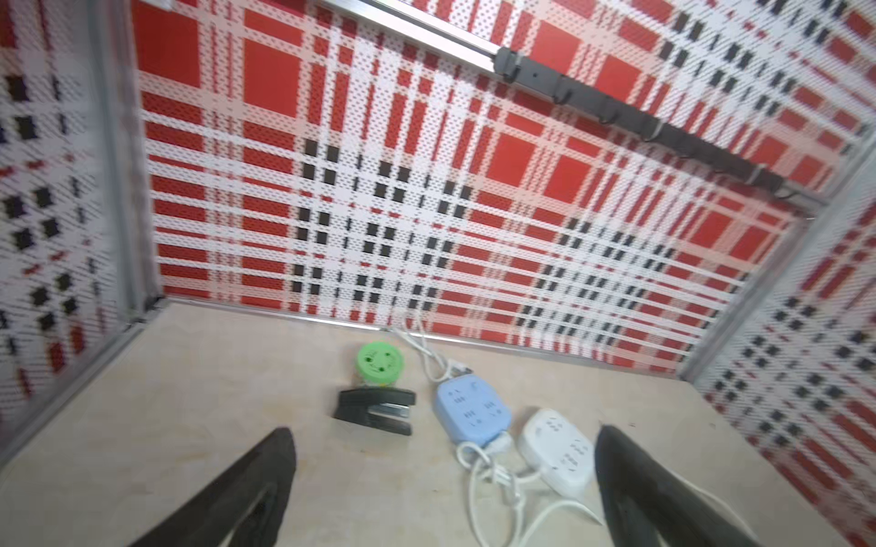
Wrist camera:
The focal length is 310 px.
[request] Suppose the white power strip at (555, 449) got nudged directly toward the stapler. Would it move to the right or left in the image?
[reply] left
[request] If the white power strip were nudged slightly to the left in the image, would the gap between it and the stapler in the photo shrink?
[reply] yes
